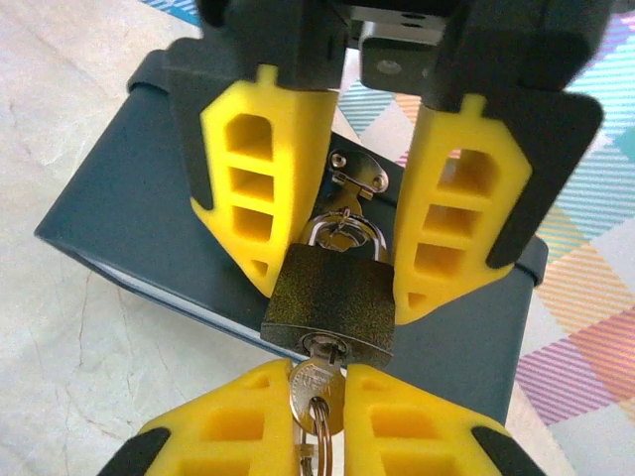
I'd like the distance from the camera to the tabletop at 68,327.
21 cm
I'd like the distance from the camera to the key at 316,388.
9 cm
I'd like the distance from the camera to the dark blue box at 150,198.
12 cm
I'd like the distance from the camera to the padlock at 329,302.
9 cm
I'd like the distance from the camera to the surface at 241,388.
8 cm
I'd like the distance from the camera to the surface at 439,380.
13 cm
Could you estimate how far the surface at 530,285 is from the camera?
15 cm
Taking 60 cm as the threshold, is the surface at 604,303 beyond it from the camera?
no
